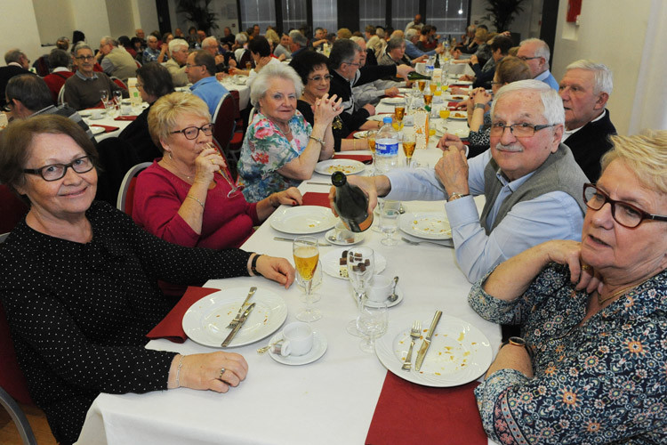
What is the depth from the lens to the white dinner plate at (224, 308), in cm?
141.9
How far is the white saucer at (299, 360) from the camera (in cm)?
126.1
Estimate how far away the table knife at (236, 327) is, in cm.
137.1
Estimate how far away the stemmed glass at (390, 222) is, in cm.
204.7
